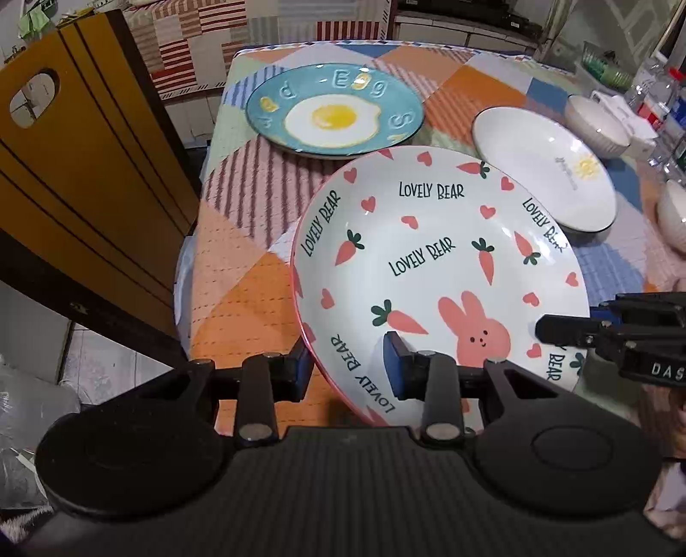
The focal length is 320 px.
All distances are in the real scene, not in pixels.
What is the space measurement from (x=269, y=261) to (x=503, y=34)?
152.6 cm

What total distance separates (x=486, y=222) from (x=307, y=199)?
158 millimetres

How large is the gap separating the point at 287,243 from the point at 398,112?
21.2 cm

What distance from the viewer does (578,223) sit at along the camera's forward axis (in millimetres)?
280

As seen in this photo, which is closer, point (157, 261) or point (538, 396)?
point (538, 396)

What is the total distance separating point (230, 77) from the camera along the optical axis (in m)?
0.412

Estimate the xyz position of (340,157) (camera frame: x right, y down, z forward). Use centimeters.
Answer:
(-0.7, -9.9, 28.5)

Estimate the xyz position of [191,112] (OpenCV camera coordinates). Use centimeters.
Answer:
(-70.0, -68.8, 120.4)

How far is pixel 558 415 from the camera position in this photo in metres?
0.056

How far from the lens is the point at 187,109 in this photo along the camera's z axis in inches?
46.56

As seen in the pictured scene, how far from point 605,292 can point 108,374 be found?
1346 mm

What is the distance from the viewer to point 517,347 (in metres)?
0.179

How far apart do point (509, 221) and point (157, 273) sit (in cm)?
50.7

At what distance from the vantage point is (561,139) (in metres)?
0.334

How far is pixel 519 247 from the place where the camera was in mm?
207

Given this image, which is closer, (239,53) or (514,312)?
(514,312)

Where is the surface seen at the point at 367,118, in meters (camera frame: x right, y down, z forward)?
(0.024, -0.171, 0.345)

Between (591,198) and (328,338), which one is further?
(591,198)

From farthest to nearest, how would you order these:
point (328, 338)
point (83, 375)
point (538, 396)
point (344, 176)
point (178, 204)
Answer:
1. point (83, 375)
2. point (178, 204)
3. point (344, 176)
4. point (328, 338)
5. point (538, 396)

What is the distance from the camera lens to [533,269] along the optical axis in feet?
0.656

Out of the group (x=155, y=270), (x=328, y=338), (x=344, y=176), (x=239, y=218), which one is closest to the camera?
(x=328, y=338)

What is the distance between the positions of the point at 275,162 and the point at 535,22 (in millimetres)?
1608

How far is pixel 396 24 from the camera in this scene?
1.017 m
